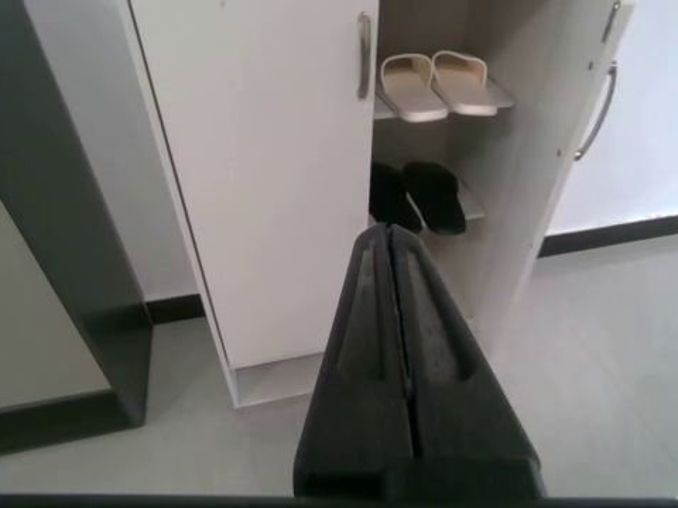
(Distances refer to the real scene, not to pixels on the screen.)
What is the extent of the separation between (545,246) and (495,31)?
661 millimetres

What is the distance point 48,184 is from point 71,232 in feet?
0.261

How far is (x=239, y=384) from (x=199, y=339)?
6.36 inches

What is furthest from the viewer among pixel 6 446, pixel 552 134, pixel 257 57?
pixel 6 446

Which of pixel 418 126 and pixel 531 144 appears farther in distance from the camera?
pixel 418 126

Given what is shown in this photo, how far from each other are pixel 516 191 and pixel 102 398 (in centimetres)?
76.2

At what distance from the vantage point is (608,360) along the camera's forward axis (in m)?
0.999

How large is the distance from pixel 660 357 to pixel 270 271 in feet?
2.921

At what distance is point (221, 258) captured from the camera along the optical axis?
2.108 feet

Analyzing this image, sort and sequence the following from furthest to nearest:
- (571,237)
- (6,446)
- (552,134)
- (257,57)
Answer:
(571,237)
(6,446)
(552,134)
(257,57)

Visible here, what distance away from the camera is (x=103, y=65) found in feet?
2.339

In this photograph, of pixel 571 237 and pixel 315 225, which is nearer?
pixel 315 225

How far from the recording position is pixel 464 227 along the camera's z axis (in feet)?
2.514

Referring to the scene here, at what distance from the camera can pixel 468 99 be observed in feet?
2.070

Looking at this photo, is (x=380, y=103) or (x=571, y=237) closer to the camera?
(x=380, y=103)

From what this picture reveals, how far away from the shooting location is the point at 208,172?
21.67 inches

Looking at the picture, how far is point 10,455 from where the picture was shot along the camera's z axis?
0.852 metres

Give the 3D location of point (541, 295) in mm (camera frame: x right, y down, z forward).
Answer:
(490, 101, 1120)

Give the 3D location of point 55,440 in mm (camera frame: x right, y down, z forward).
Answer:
(-521, 344, 859)

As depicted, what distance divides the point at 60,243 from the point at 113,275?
0.691 ft

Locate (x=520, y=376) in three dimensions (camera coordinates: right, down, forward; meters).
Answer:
(0.382, 0.258, 0.973)

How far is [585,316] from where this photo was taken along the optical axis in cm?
108.0

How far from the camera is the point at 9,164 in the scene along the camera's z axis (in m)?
0.540
